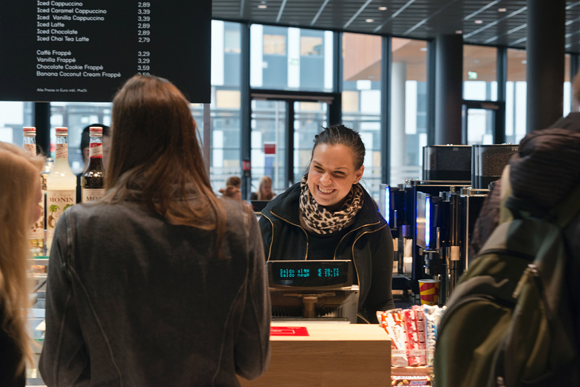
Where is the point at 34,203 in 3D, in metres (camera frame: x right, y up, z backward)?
(-0.56, -0.02, -1.16)

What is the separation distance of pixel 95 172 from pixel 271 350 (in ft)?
2.34

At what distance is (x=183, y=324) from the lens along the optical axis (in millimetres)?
997

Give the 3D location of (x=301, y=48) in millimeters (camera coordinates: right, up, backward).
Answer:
(179, 2297, -8438)

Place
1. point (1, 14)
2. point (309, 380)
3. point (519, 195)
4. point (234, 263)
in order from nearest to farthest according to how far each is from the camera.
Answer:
point (519, 195), point (234, 263), point (309, 380), point (1, 14)

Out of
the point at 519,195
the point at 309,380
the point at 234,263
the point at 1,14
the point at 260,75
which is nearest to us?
the point at 519,195

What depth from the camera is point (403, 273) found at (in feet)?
11.8

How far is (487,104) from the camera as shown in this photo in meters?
9.60

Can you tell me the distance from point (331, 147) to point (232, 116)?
6.36 m

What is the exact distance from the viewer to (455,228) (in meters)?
2.56

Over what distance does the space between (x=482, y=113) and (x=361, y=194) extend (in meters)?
8.42

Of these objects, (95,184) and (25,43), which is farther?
(25,43)

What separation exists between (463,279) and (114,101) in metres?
0.72

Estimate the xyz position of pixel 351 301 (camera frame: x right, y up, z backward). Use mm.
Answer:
(171, -299, -1475)

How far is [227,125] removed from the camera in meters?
8.25

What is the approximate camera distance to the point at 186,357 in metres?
1.01

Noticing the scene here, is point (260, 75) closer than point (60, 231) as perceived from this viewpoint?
No

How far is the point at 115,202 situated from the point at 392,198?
2744 millimetres

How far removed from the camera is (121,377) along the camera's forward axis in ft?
3.24

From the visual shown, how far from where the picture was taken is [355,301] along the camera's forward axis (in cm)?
148

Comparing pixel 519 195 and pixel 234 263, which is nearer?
pixel 519 195

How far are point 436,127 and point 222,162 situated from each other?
3590 millimetres

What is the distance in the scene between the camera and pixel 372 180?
9.17 meters
